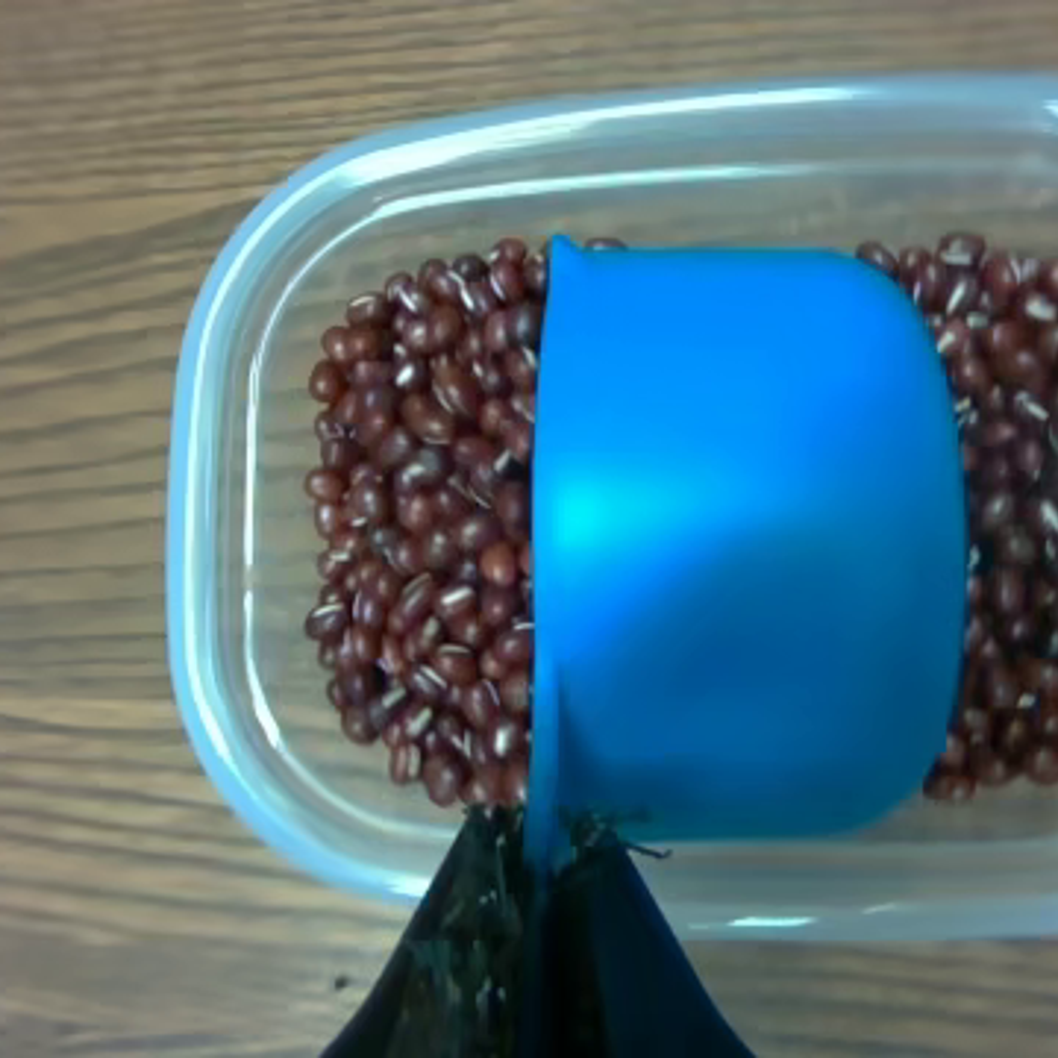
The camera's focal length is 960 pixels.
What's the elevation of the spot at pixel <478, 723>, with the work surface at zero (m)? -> ~0.059 metres
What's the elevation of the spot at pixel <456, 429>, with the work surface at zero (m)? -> ~0.056 metres
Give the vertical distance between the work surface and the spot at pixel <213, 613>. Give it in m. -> ~0.071 metres
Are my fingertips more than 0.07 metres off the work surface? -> yep
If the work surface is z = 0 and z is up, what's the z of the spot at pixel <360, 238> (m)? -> ~0.065 metres
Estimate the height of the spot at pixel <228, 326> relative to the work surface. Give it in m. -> ~0.072 metres
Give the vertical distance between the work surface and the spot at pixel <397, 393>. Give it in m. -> ~0.056 metres
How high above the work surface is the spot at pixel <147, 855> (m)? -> ~0.000 metres
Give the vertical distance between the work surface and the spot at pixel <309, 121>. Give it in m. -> ~0.000 metres
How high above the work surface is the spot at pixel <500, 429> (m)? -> ~0.056 metres
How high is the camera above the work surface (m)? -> ~0.202 metres
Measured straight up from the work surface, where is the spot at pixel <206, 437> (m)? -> ~0.072 metres
